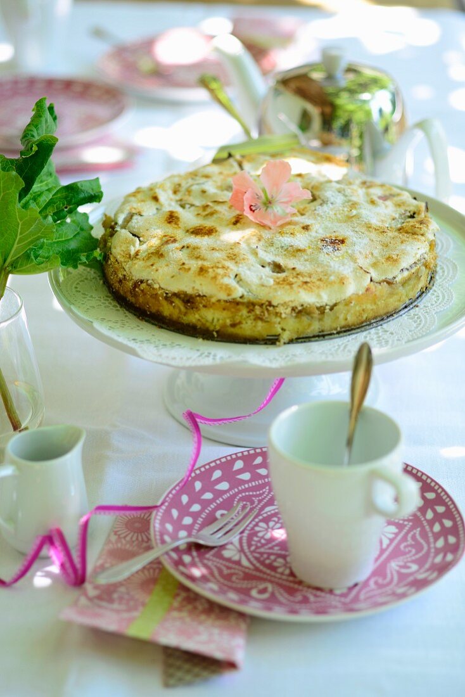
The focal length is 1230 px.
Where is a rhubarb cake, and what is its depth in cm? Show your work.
Pixel: (263, 263)
Edge pixels: (106, 257), (433, 249)
Span in the image = √((433 - 106)² + (257 - 249)²) = 327 px
Actual span ≈ 22.2 cm
Depth = focal length × actual span / span in the image = 1230 × 22.2 / 327 = 83.5 cm
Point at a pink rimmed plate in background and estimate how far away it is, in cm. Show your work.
Pixel: (165, 74)
Edge pixels: (98, 68), (275, 64)
Span in the image = √((275 - 98)² + (68 - 64)²) = 177 px
Actual span ≈ 20.6 cm
Depth = focal length × actual span / span in the image = 1230 × 20.6 / 177 = 143.2 cm
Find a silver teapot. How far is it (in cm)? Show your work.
Pixel: (337, 111)
Edge pixels: (215, 51), (448, 161)
Span in the image = √((448 - 215)² + (161 - 51)²) = 258 px
Actual span ≈ 23.6 cm
Depth = focal length × actual span / span in the image = 1230 × 23.6 / 258 = 112.5 cm
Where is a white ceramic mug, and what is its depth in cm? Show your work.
Pixel: (335, 489)
Edge pixels: (332, 402), (341, 587)
Span in the image = √((341 - 332)² + (587 - 402)²) = 185 px
Actual span ≈ 10.5 cm
Depth = focal length × actual span / span in the image = 1230 × 10.5 / 185 = 69.8 cm
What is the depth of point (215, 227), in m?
0.871
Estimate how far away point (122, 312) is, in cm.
84.3
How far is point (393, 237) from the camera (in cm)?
85.7
